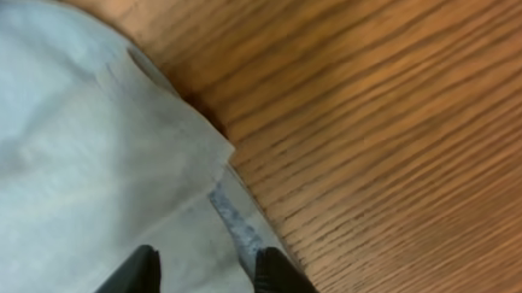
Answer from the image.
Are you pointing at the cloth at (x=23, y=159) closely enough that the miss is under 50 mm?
No.
